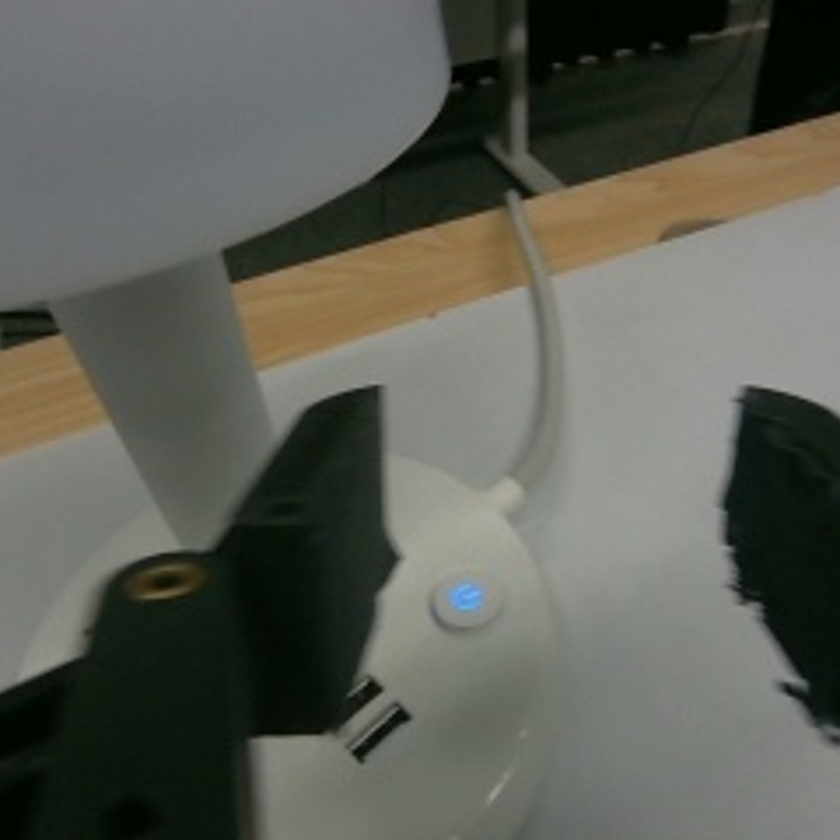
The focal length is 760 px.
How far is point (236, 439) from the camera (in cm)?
11.8
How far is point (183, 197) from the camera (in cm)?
6.4
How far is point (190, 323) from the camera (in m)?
0.103
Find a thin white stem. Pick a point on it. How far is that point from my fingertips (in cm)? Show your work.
Where the fingertips would meet: pixel (555, 471), depth ≈ 11.4 cm
Thin white stem: pixel (176, 397), depth ≈ 10.8 cm
Ahead = object depth - fingertip depth = 10.8 - 11.4 = -0.6 cm
Right of the fingertips ≈ -5.4 cm
Down from the fingertips ≈ -1.1 cm
Distance = √(ahead² + right² + down²) = √((-0.6)² + (-5.4)² + (-1.1)²) = 5.5 cm
